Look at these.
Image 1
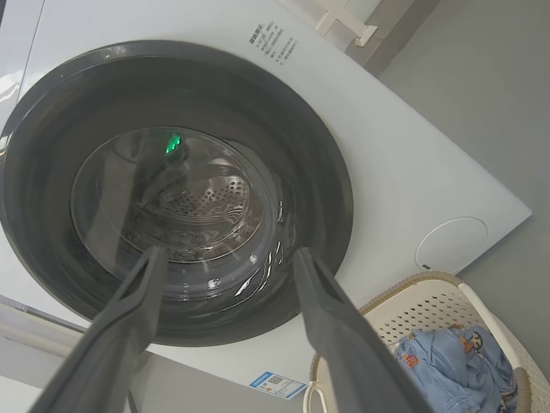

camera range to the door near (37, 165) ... 363 millimeters.
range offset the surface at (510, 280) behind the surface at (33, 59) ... 197 millimeters.
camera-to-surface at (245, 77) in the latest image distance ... 339 millimeters.
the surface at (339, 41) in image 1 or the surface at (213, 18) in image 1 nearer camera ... The surface at (213, 18) in image 1.
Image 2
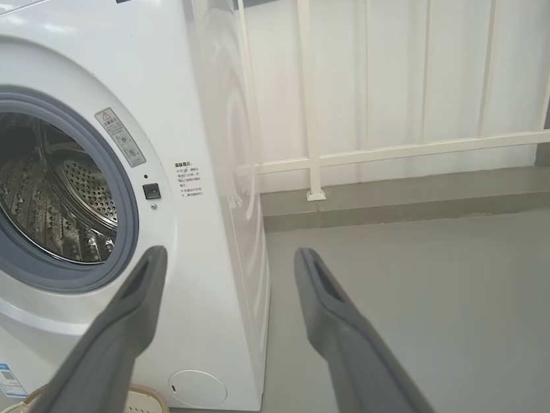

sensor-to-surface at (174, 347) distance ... 519 millimeters.
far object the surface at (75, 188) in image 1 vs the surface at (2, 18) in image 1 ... The surface at (75, 188) in image 1.
